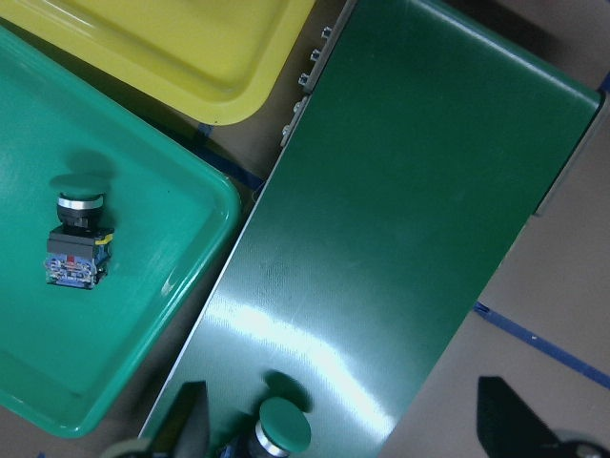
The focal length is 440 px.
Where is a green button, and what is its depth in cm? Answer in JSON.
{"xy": [284, 424], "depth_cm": 28.2}
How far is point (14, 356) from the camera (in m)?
0.361
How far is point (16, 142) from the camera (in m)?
0.322
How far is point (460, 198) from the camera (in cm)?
26.2
